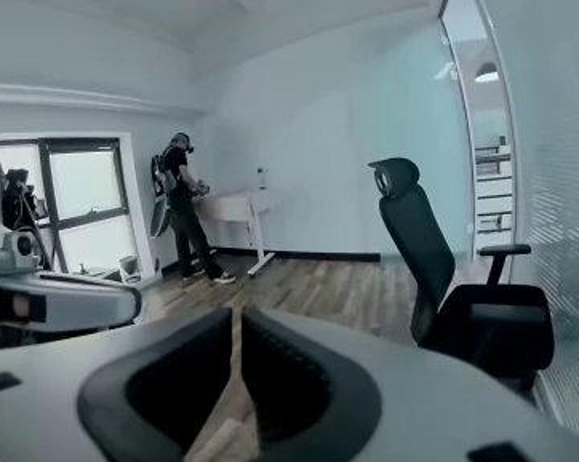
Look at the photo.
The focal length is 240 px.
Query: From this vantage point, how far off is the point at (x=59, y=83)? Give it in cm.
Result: I'd estimate 111.9cm.
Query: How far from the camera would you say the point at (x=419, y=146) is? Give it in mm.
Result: It's roughly 2134mm from the lens.
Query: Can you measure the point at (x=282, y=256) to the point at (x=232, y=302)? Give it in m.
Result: approx 1.042m
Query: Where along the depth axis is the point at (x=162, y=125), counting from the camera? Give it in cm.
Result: It's about 260.5cm away.
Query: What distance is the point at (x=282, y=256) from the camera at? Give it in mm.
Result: Depth: 3034mm.
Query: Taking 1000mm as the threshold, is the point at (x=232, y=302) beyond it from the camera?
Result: yes
